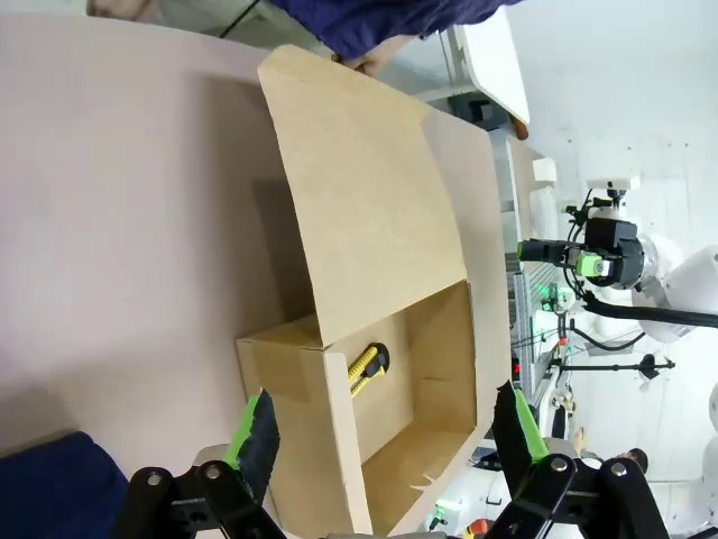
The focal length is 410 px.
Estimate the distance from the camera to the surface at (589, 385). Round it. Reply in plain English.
Around 2.9 m.

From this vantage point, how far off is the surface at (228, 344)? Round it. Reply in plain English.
Estimated at 0.3 m.

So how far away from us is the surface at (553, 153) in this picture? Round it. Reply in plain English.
The depth is 2.7 m.

